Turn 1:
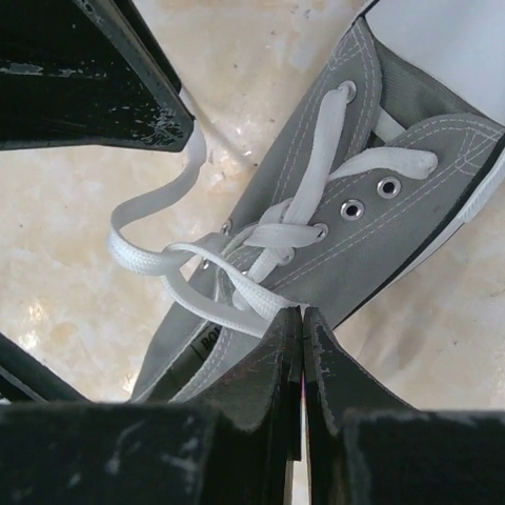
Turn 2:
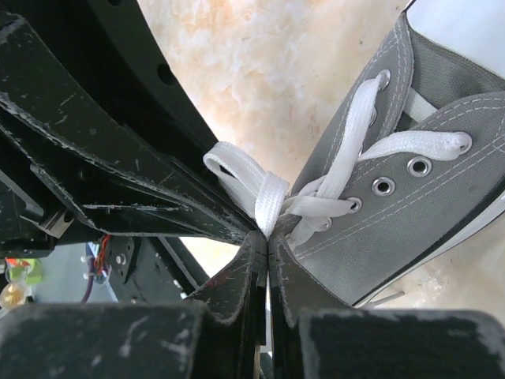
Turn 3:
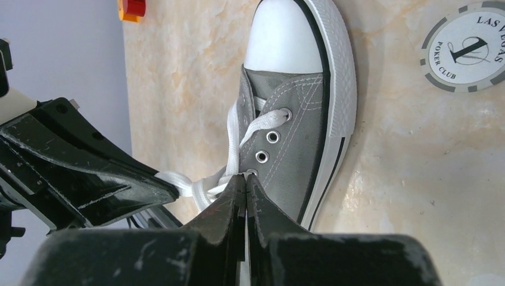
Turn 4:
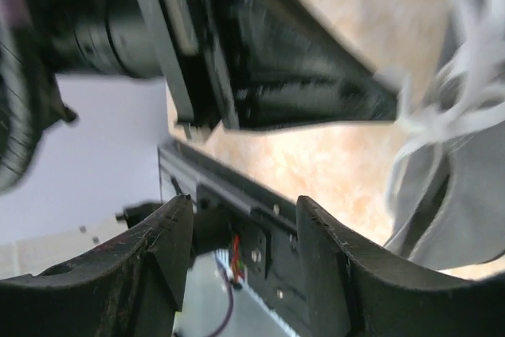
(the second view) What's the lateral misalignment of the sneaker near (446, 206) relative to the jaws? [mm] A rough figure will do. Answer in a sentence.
Compared with the fingertips, the sneaker near (446, 206) sits off to the side by 75 millimeters right.
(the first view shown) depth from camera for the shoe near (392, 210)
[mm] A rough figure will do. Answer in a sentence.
The estimated depth of the shoe near (392, 210) from the camera is 181 millimeters.
